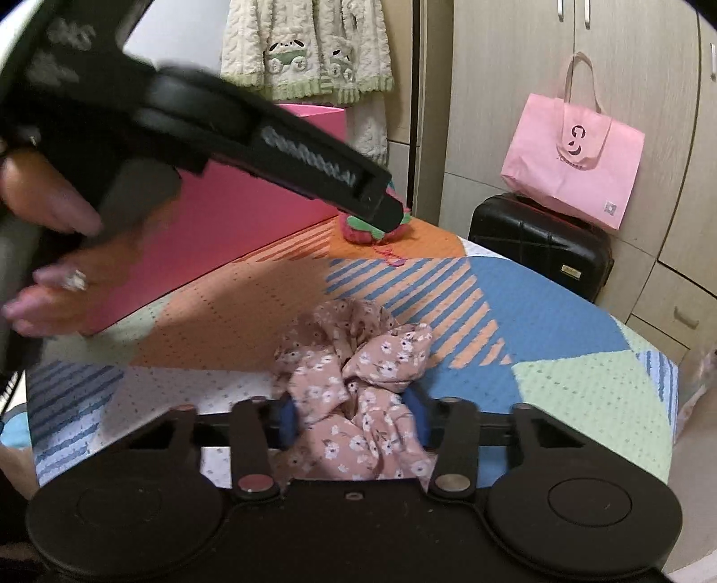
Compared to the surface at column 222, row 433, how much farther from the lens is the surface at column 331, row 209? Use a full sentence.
The depth of the surface at column 331, row 209 minus the depth of the surface at column 222, row 433 comes out to 24.9cm.

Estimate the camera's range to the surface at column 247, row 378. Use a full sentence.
The camera depth at the surface at column 247, row 378 is 18.3cm.

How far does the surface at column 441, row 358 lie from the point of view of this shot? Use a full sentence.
In camera coordinates, the surface at column 441, row 358 has a depth of 19.4cm.

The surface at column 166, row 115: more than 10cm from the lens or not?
No.

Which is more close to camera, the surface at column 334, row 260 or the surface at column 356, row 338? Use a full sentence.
When the surface at column 334, row 260 and the surface at column 356, row 338 are compared by distance to the camera, the closer is the surface at column 356, row 338.

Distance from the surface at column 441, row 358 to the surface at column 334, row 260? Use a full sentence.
The surface at column 334, row 260 and the surface at column 441, row 358 are 12.9cm apart.

